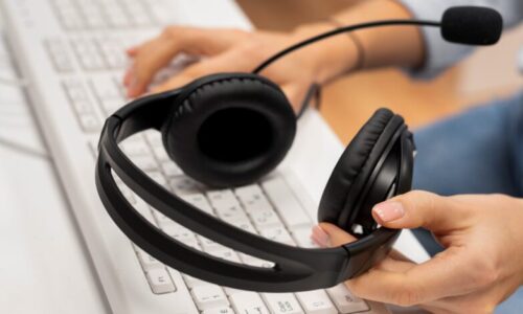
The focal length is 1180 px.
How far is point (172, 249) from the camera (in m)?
0.552
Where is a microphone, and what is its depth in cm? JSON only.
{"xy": [451, 29], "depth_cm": 69.5}
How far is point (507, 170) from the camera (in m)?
0.871
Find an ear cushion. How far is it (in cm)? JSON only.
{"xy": [229, 129], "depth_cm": 66.9}
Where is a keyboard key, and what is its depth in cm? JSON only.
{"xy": [286, 203], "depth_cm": 66.7}
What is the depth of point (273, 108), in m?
0.654
